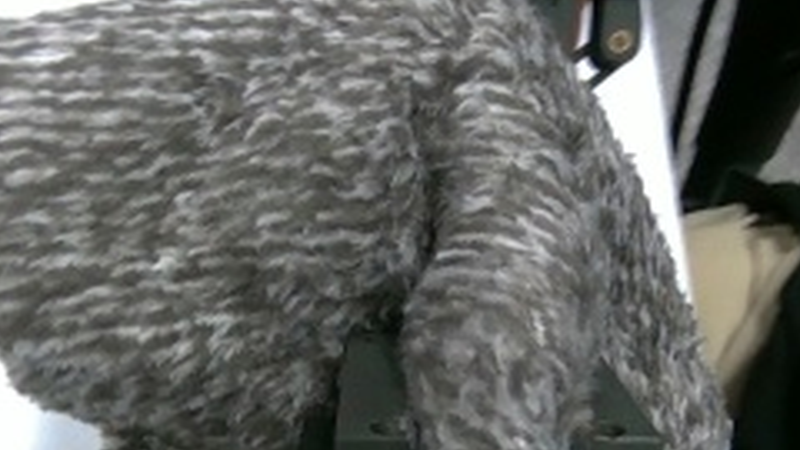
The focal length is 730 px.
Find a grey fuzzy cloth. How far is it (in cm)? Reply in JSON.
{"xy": [285, 161], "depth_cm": 9.4}
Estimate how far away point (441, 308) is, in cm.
8.2
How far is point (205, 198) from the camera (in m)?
0.097
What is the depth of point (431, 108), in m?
0.093
